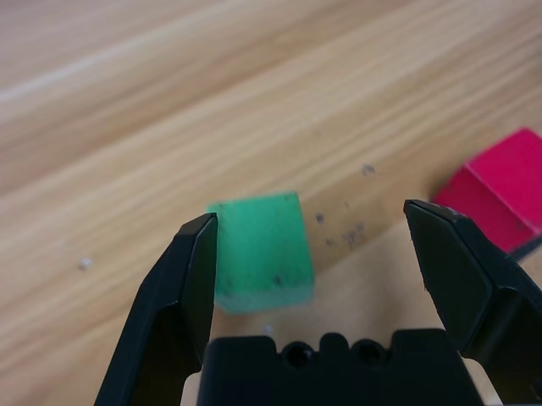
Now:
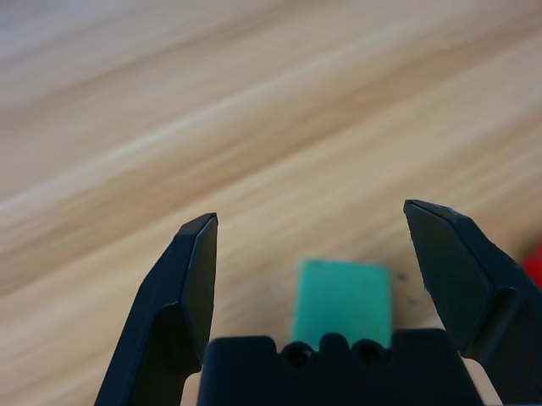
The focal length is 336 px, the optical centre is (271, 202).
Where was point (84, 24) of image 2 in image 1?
out of view
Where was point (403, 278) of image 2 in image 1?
[320, 219]
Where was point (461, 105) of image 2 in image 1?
[386, 46]
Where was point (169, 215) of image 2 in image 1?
[71, 163]
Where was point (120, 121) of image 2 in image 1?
[10, 58]
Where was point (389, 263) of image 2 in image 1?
[307, 205]
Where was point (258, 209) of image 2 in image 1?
[173, 154]
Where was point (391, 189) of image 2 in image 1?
[313, 131]
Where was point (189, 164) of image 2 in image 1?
[95, 107]
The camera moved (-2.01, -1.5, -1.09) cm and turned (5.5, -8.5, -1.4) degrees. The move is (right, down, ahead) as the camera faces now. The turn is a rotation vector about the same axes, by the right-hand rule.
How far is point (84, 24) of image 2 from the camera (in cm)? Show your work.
Same point in image 1: out of view, so can't triangulate
Depth ≈ 40.6 cm
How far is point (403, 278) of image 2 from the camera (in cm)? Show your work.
Same point in image 1: (320, 219)
Lens distortion: small
Without the rotation = (320, 219) rotated by (-5.5, 8.5, 1.4) degrees = (372, 255)
Parallax in x = 372 − 403 = -31 px
Pixels from centre = 372 − 271 = 101 px
Depth = (focal length × move right − pixels from centre × move ahead) / parallax = (336 × (-2.01) − 101 × (-1.09)) / (-31) = (-675.36 − (-110.09)) / (-31) = -565.27 / (-31) = 18.2 cm
